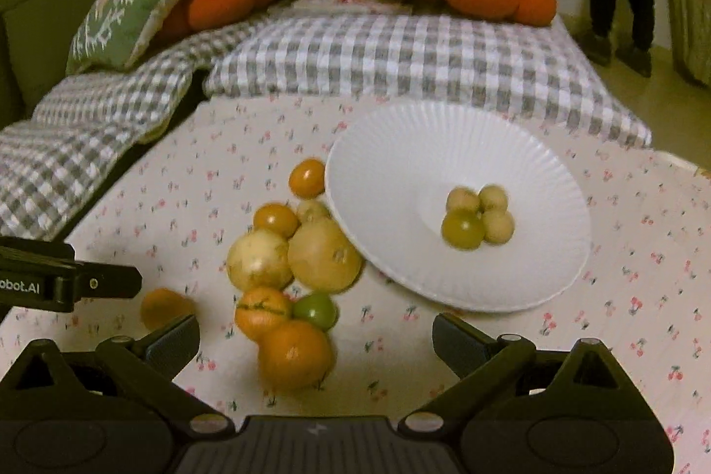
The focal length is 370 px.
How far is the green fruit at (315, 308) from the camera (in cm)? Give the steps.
Real size ≈ 2.9 cm
Opposite edges: (297, 300), (338, 318)
Size in the image = √((338 - 297)² + (318 - 300)²) = 45 px
Depth = focal length · real size / size in the image = 370 · 2.9 / 45 = 23.8 cm
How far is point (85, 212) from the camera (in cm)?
39.0
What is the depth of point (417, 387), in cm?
20.1
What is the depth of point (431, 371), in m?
0.21
